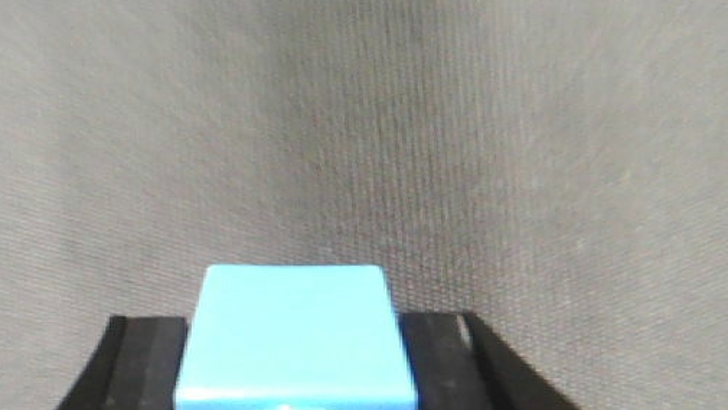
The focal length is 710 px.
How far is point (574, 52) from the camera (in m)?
0.216
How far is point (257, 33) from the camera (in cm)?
22.2
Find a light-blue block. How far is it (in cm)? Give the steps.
Location: (297, 399)
Endpoints: (175, 404), (415, 404)
Apparent size = 415 − 175 = 240 px
Actual size ≈ 2.7 cm
Distance from the camera = focal length × actual size ÷ apparent size = 710 × 2.7 ÷ 240 = 8.0 cm
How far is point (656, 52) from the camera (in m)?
0.214
